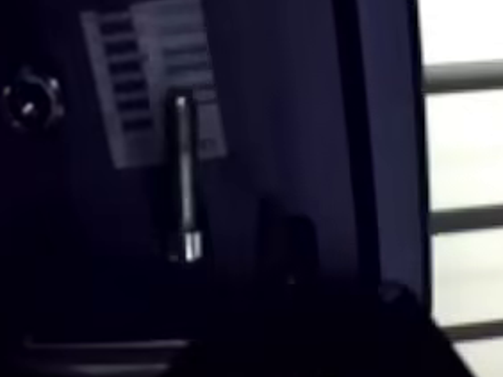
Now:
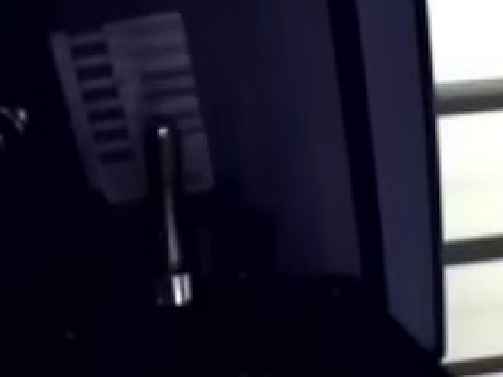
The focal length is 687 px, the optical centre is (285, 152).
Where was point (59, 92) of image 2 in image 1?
[87, 64]
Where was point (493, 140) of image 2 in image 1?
[478, 118]
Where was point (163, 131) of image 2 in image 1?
[181, 101]
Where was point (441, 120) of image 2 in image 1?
[430, 99]
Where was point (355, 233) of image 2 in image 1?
[352, 199]
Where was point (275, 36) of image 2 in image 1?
[284, 19]
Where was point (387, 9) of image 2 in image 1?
out of view
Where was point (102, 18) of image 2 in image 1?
out of view
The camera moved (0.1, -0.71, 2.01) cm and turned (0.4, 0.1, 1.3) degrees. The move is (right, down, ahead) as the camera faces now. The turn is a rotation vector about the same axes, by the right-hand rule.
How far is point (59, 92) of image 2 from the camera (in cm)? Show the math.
Same point in image 1: (87, 64)
Lens distortion: too large to triangulate
Depth by eye: about 17.4 cm
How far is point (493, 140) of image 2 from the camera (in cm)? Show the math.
Same point in image 1: (478, 118)
Lens distortion: too large to triangulate
Depth by eye: about 18.6 cm
